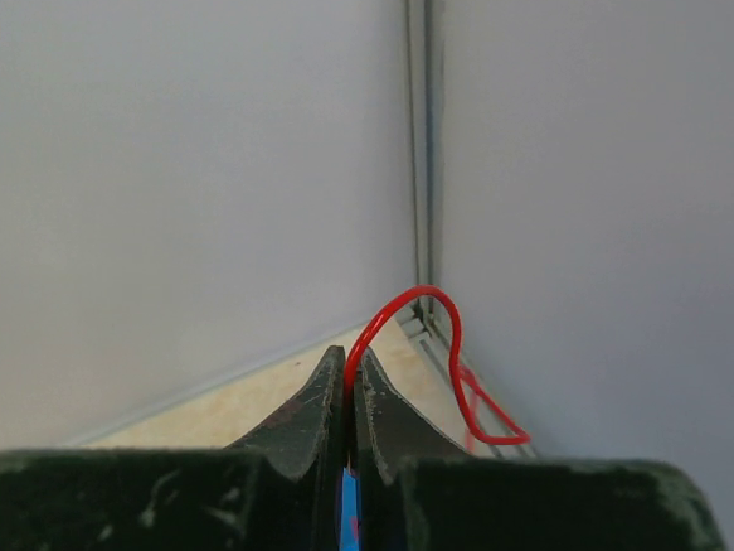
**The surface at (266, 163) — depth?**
roughly 0.534 metres

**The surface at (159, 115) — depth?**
roughly 0.455 metres

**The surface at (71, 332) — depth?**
roughly 0.566 metres

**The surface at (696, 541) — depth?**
roughly 0.030 metres

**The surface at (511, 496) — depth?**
roughly 0.032 metres

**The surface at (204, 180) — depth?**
roughly 0.516 metres

